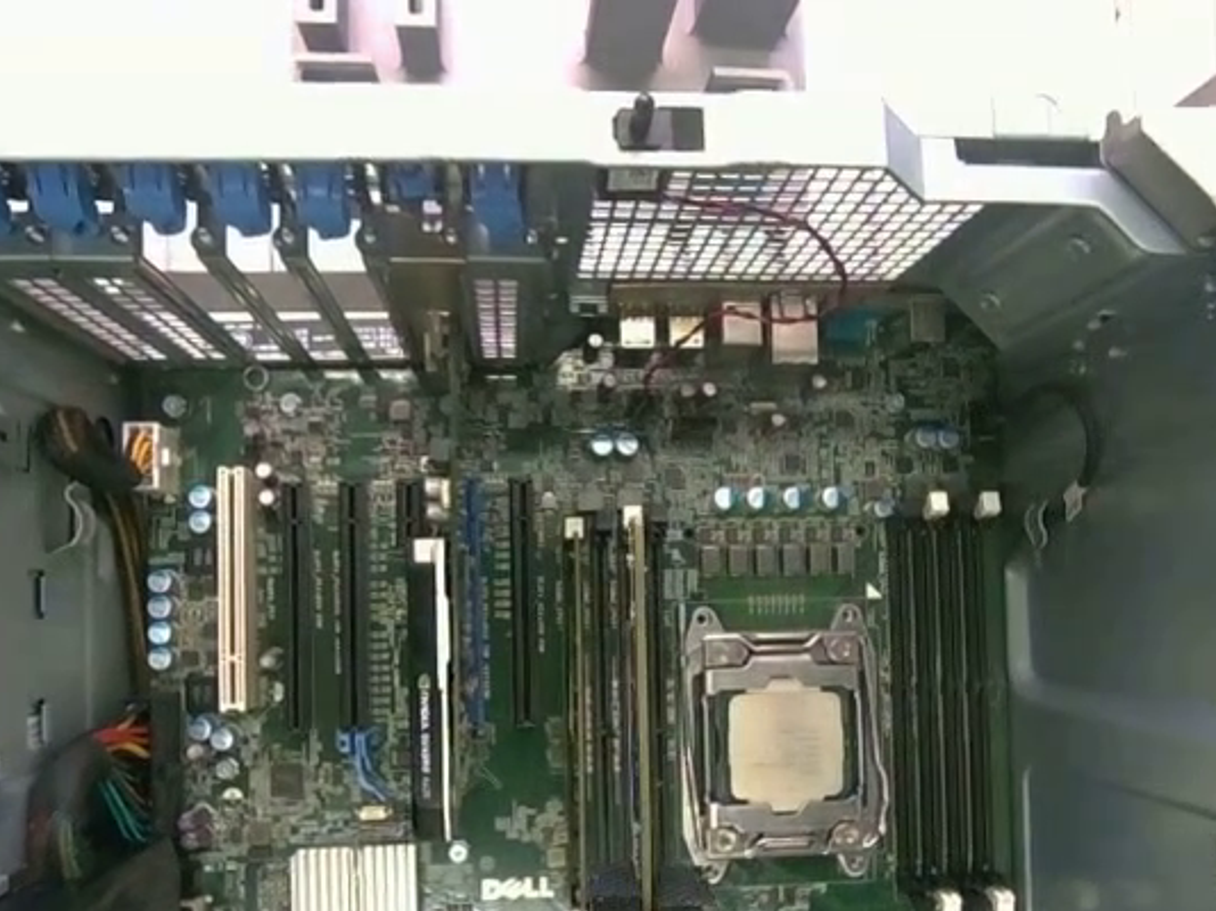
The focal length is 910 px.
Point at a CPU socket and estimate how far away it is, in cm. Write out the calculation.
Position in the image: (784, 775)
Edges: (780, 634), (786, 854)
Size in the image = √((786 − 780)² + (854 − 634)²) = 220 px
Physical size ≈ 8.2 cm
Distance = focal length × physical size ÷ size in the image = 910 × 8.2 ÷ 220 = 33.9 cm
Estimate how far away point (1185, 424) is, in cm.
25.7
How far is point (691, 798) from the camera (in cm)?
33.4
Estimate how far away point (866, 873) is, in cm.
34.0
